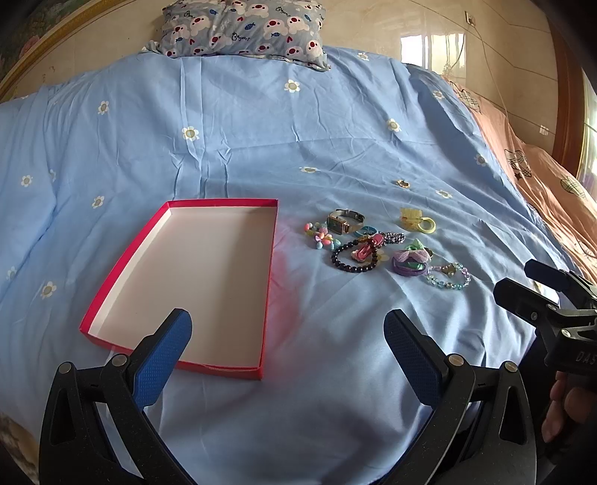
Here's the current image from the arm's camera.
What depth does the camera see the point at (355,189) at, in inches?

Along the camera's viewing axis, the point at (355,189) is 17.5 in out.

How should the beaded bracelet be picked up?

Gently, without stretching it

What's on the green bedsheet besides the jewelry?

The bedsheet is blue, not green, and an open box is also on it.

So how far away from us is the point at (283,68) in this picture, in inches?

Seen from the camera, the point at (283,68) lies at a depth of 21.2 in.

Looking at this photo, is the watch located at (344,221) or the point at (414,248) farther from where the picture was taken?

Seen from the camera, of the watch located at (344,221) and the point at (414,248) the further one is the watch located at (344,221).

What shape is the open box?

Rectangular

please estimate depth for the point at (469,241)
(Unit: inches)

Judging by eye, the point at (469,241) is 11.9 in from the camera.

